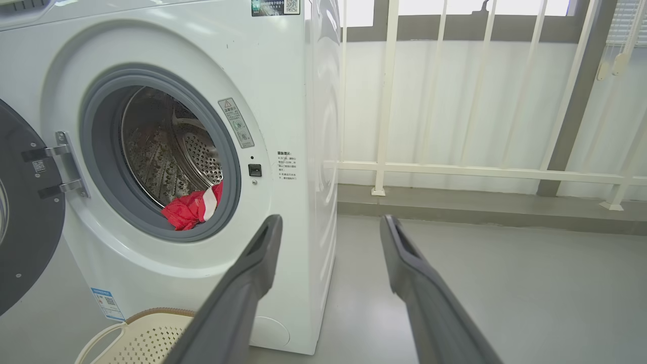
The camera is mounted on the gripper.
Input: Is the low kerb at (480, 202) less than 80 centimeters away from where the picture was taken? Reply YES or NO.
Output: NO.
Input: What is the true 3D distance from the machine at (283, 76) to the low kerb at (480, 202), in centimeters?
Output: 132.9 centimeters.
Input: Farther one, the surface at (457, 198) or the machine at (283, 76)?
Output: The surface at (457, 198).
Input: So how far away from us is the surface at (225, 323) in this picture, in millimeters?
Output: 63 millimeters.
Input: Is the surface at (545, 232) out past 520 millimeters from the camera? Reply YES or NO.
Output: YES.
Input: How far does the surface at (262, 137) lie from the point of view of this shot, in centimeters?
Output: 41.8 centimeters.
